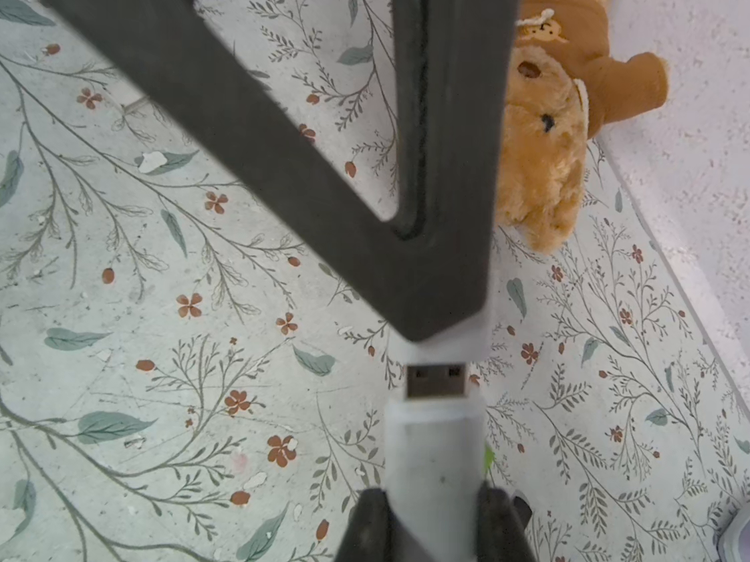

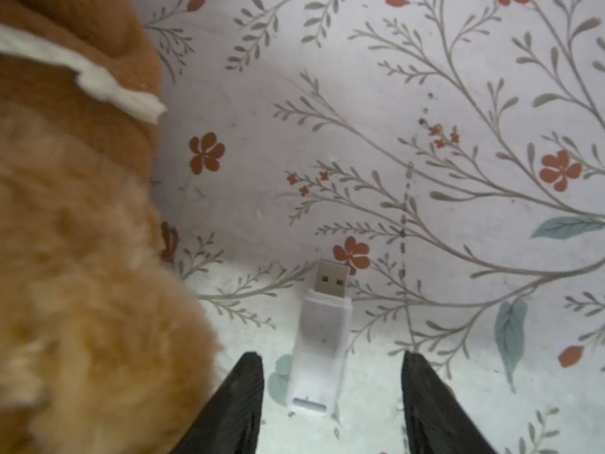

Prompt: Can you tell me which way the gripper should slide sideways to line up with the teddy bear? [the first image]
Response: right

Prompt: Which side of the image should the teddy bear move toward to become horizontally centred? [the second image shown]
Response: right

